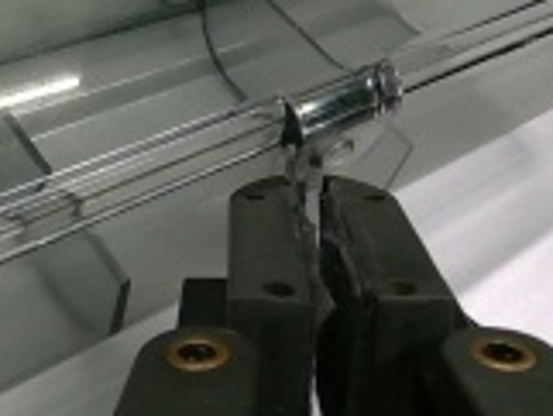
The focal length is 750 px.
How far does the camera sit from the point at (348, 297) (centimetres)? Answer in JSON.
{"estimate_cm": 8.1}
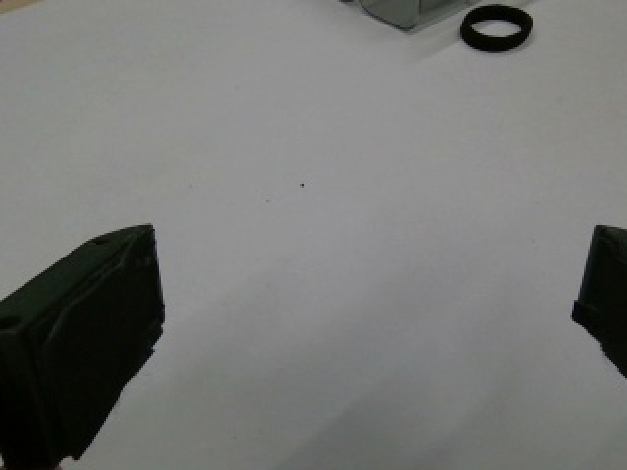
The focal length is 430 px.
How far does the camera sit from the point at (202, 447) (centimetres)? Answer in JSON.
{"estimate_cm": 13.5}
